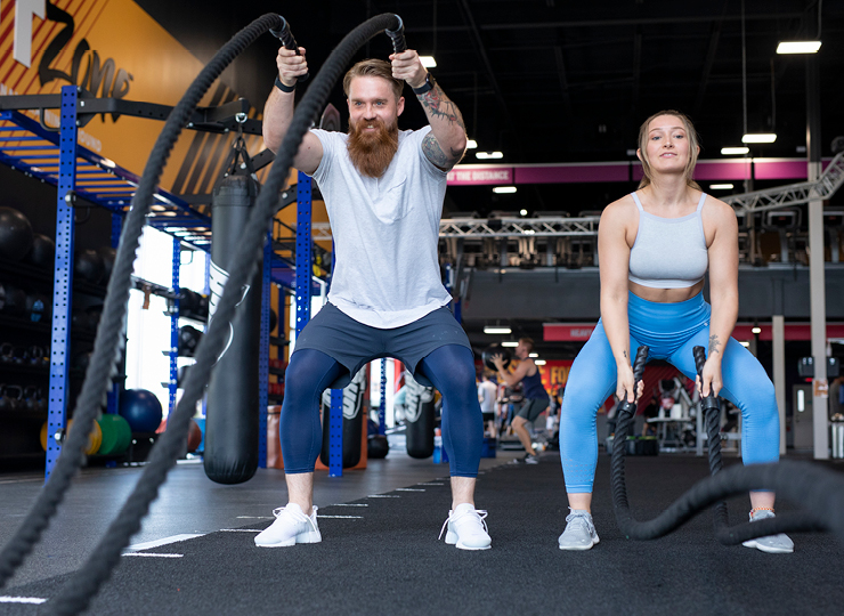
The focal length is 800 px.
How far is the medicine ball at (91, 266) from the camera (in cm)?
707.4
